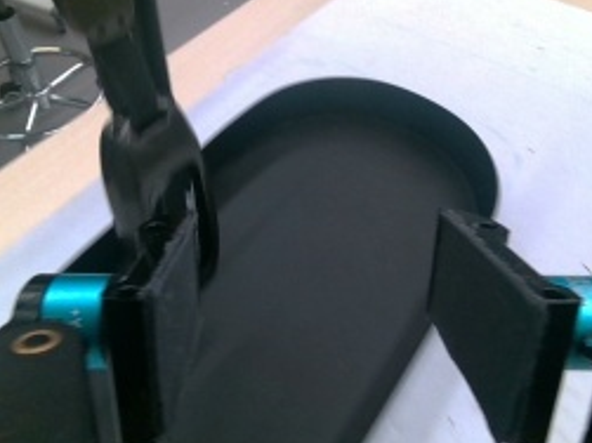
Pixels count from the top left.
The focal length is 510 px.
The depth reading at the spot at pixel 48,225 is 28.7 centimeters.
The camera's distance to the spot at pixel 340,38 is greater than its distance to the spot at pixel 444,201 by 9.9 centimeters.
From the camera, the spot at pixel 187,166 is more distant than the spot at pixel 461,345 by 7.3 centimeters.
